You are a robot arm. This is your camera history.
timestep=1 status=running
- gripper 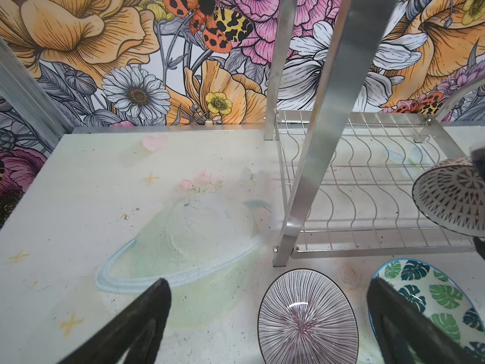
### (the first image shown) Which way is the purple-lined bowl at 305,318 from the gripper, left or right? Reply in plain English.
To bring the tool in line with the purple-lined bowl at 305,318, nudge it right.

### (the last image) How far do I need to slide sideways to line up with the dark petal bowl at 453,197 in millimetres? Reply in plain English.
The lateral offset of the dark petal bowl at 453,197 from the gripper fingertips is 269 millimeters right.

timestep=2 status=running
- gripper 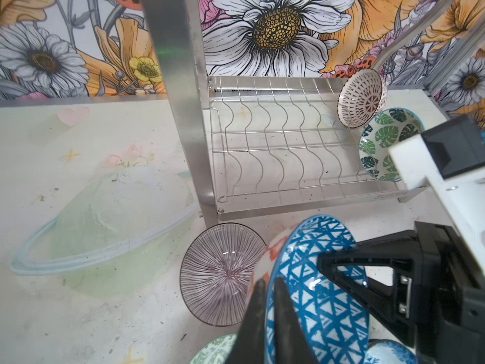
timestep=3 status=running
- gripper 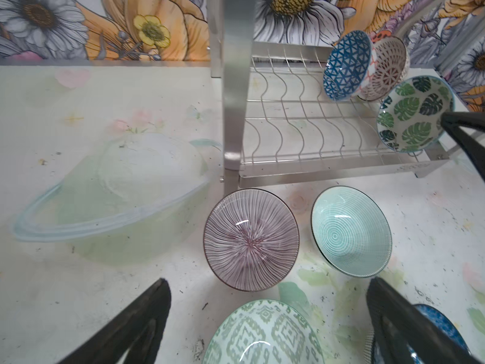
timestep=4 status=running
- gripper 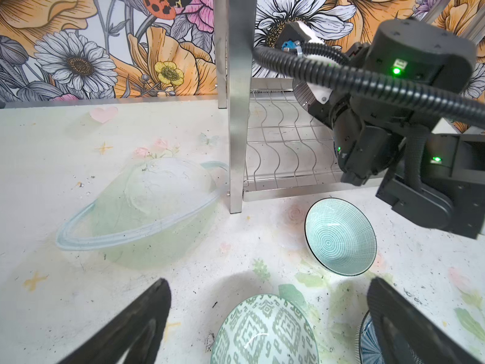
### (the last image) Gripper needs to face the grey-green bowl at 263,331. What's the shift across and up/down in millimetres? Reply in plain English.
The horizontal and vertical correction to target the grey-green bowl at 263,331 is 7 millimeters left and 208 millimeters down.

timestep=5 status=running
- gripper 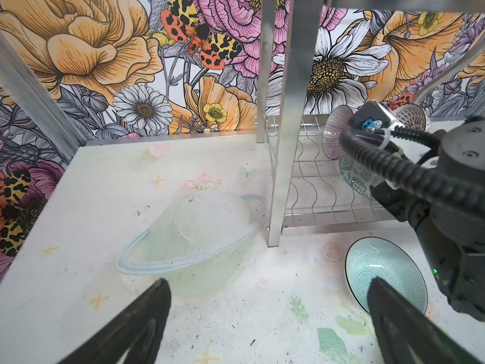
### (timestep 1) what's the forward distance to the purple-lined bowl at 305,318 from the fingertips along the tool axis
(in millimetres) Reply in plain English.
Along the tool axis, the purple-lined bowl at 305,318 sits beyond the tool tip by 105 millimeters.

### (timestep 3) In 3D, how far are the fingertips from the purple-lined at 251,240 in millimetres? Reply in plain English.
The gap from the gripper tips to the purple-lined at 251,240 is around 196 millimeters.

